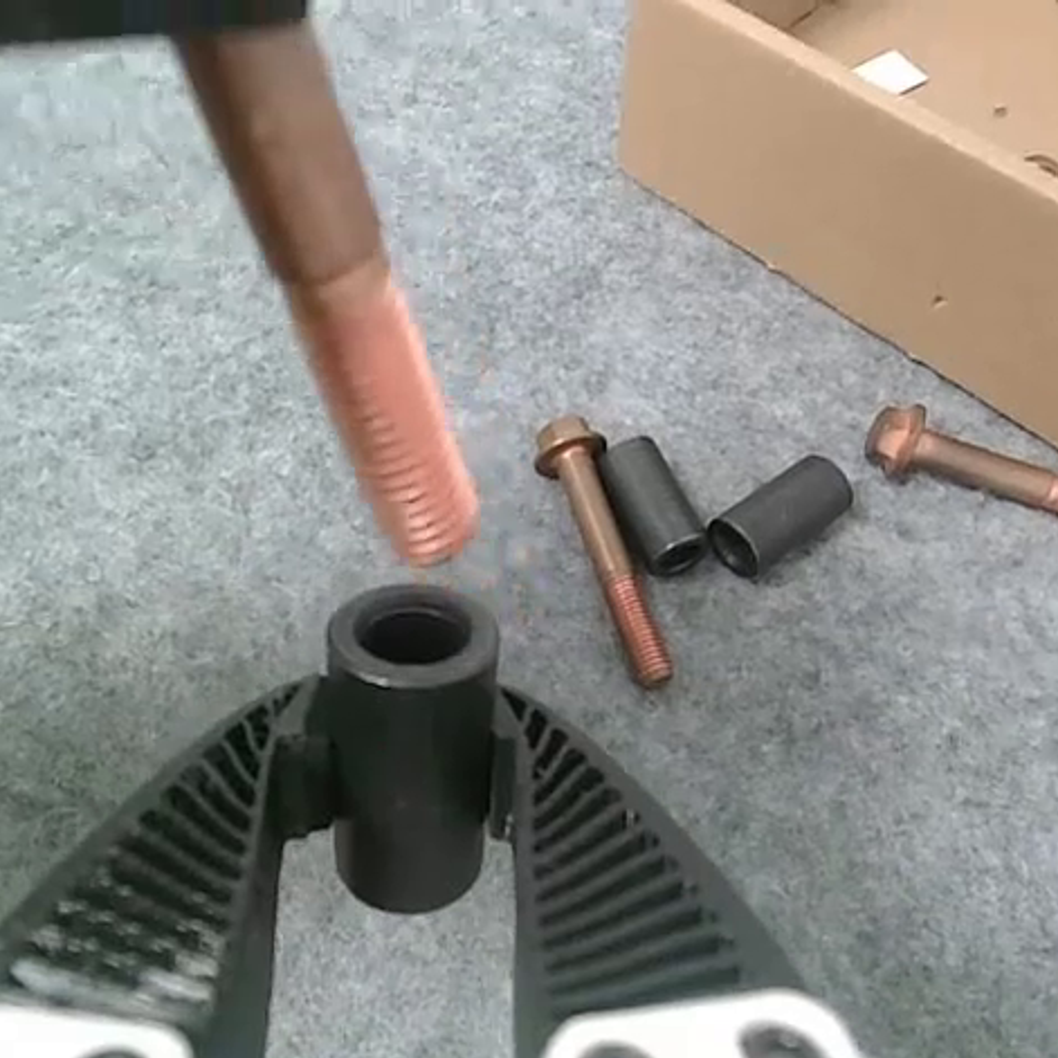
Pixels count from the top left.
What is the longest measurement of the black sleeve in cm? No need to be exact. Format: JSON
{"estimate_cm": 4}

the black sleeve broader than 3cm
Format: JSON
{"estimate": false}

